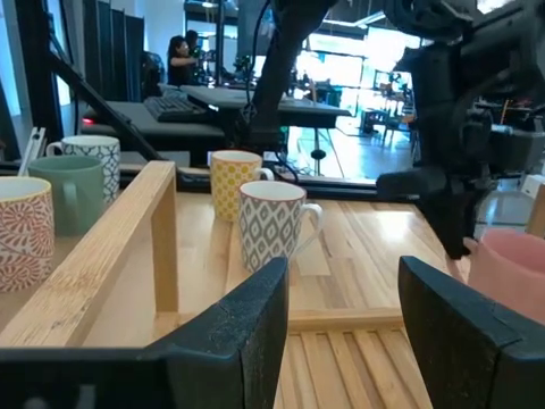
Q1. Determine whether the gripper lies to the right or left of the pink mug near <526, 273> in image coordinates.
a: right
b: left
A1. b

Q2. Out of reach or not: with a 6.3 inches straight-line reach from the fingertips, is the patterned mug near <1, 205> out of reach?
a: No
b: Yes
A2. b

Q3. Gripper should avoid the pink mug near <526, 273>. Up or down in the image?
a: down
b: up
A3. b

